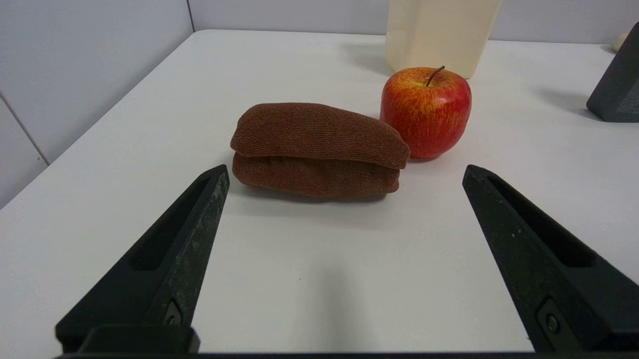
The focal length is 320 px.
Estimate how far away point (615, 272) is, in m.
0.073
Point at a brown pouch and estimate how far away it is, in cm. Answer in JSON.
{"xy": [318, 151], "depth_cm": 21.7}
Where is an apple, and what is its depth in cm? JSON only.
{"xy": [425, 110], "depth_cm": 25.5}
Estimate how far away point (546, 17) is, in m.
0.550
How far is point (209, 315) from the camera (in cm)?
18.6
